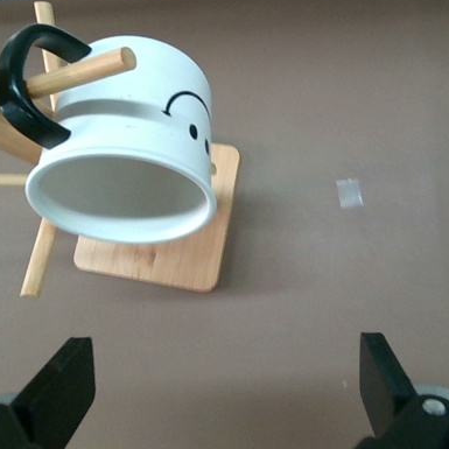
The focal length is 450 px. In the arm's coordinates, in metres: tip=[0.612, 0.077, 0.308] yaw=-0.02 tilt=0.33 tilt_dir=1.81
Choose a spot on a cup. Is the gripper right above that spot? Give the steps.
Cup: pixel (132, 140)
Where the gripper would land: (277, 303)
Offset right in the image ≈ -0.047 m
Offset up in the image ≈ 0.086 m
Image right, in the arm's axes = (cos(yaw), sin(yaw)) = (cos(-0.02), sin(-0.02)) = (1.000, -0.020)
Image up, in the arm's axes = (-sin(yaw), cos(yaw)) = (0.020, 1.000)
Move = offset right × image right + offset up × image up = -0.047 × (1.000, -0.020) + 0.086 × (0.020, 1.000) = (-0.045, 0.087) m
Goal = tip + move = (0.612, 0.077) + (-0.045, 0.087) = (0.567, 0.164) m
Distance to move = √((-0.045)² + 0.087²) = 0.098 m
Lined up (within 0.02 m)? 0.098 ≥ 0.02, so no
